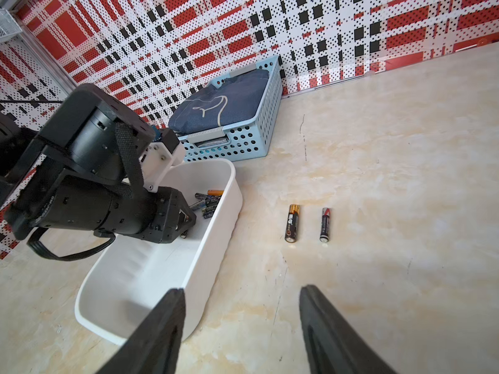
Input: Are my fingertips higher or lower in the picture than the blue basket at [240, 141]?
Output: lower
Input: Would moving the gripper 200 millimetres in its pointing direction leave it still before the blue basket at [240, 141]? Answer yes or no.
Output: yes
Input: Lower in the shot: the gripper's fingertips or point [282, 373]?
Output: point [282, 373]
